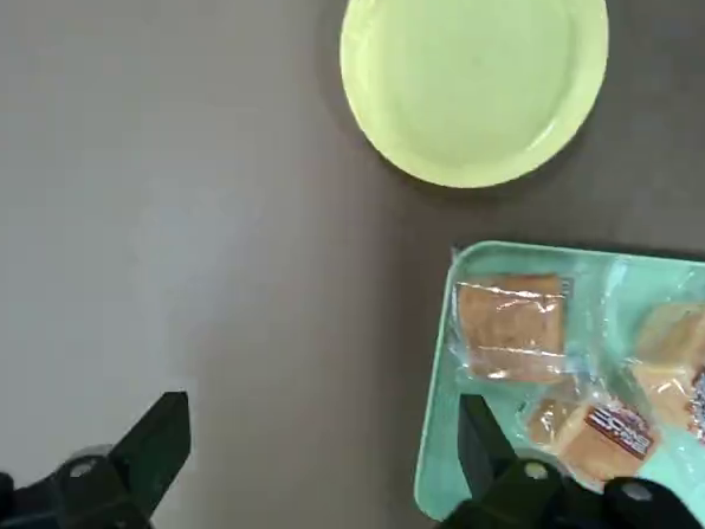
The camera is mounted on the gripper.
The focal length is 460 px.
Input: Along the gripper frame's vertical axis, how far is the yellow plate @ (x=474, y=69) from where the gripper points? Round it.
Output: up: 0.16m
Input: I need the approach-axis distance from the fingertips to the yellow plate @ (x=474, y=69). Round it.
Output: 0.20m
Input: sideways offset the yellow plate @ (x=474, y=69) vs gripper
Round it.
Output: right: 0.10m
